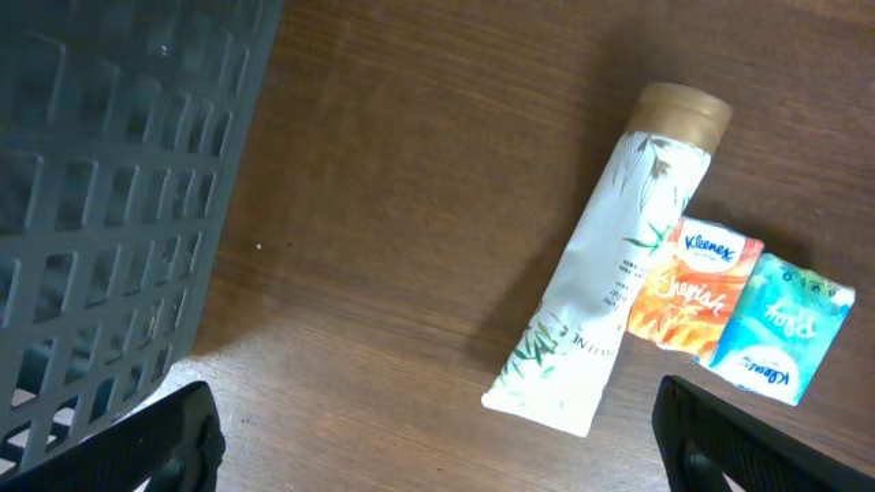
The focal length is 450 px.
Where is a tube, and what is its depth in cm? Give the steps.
Location: (551, 380)
Edge pixels: (533, 420), (683, 86)
Span in pixels = √((683 - 533)² + (420 - 86)²) = 366 px
Real span ≈ 20.8 cm
Distance from the camera = focal length · real span / span in pixels = 450 · 20.8 / 366 = 25.6 cm
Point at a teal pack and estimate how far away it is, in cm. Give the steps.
Location: (795, 305)
Edge pixels: (752, 391), (810, 271)
Span in pixels = √((810 - 752)² + (391 - 271)²) = 133 px
Real span ≈ 7.6 cm
Distance from the camera = focal length · real span / span in pixels = 450 · 7.6 / 133 = 25.7 cm
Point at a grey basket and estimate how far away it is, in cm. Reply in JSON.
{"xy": [131, 74], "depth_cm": 17.3}
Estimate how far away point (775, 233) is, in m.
0.273
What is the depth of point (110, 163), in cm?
17.5
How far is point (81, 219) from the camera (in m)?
0.171
